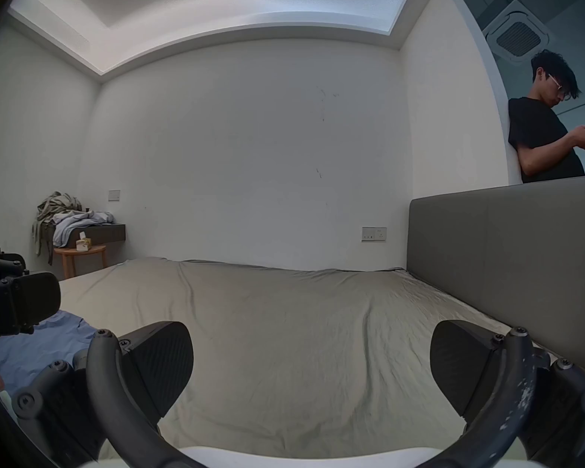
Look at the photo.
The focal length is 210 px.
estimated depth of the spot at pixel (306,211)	4.6 feet.
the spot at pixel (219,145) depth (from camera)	4.6 feet.
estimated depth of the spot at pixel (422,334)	1.8 feet.
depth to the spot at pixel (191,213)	4.7 feet.
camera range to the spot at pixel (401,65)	4.0 feet.
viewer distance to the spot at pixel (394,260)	4.5 feet.
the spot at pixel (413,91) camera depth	3.8 feet.
